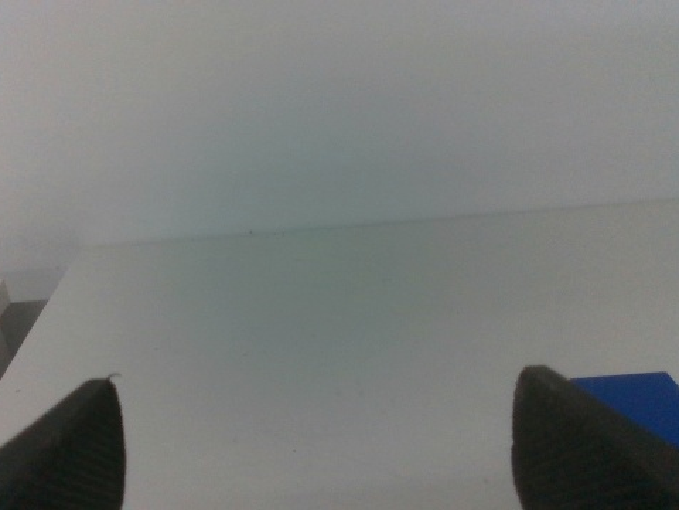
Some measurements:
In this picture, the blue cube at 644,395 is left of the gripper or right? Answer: right
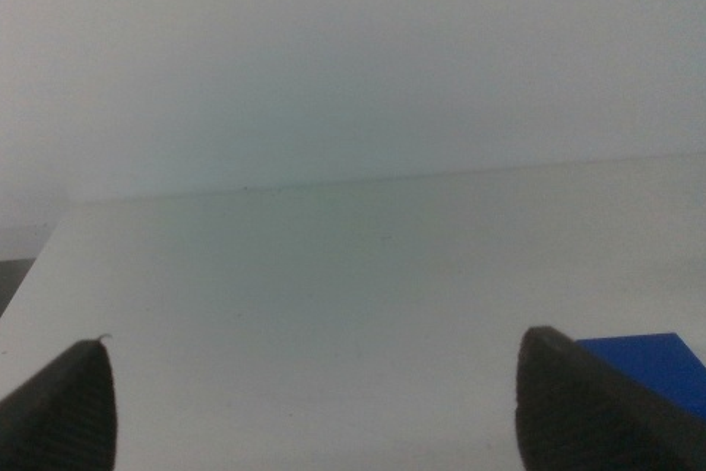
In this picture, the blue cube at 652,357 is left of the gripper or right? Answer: right
